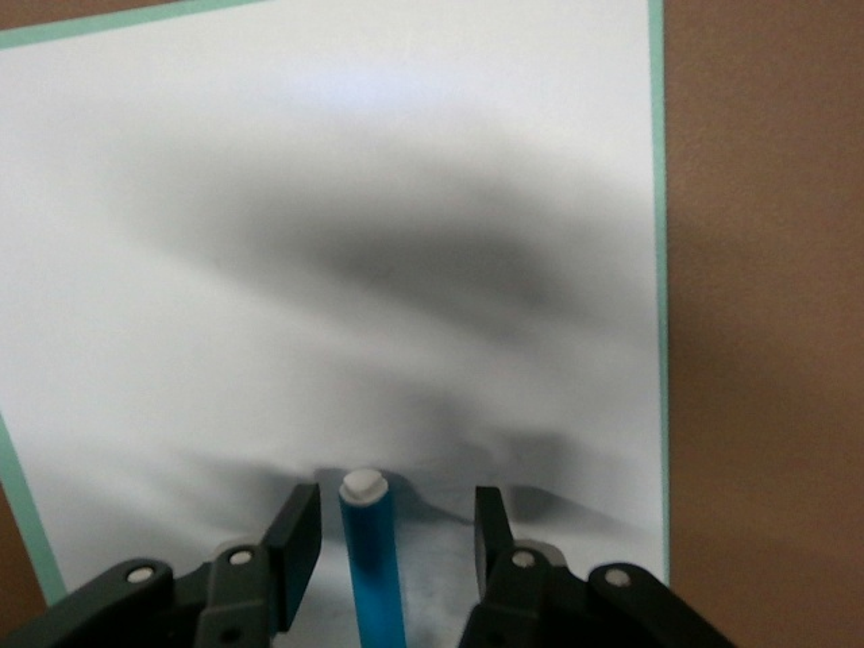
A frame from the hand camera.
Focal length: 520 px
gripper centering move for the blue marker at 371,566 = 9 mm to the left and 15 mm down
